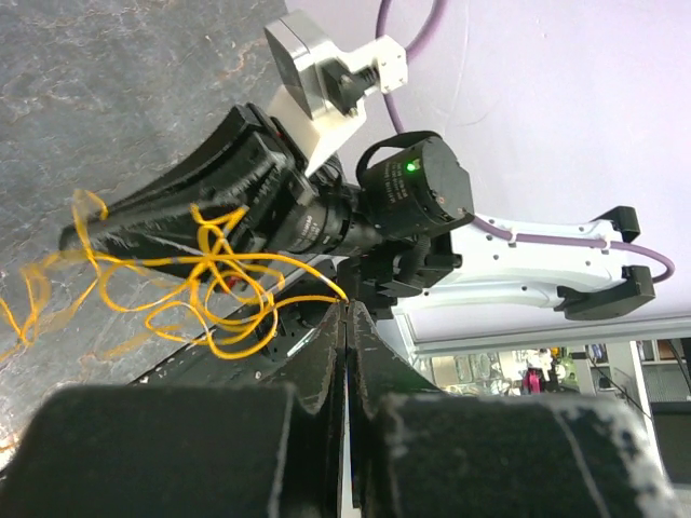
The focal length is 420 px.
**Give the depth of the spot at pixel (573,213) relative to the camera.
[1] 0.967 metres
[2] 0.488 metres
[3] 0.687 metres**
[3]

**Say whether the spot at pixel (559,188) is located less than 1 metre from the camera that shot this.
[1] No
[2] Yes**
[2]

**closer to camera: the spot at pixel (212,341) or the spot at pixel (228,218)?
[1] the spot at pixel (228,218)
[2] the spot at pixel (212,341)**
[1]

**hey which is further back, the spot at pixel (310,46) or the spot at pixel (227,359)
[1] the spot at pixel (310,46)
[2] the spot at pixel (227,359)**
[2]

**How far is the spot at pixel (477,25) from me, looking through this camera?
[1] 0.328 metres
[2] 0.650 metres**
[2]

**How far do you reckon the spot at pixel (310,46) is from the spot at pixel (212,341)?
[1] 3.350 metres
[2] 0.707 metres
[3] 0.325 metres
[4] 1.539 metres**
[3]

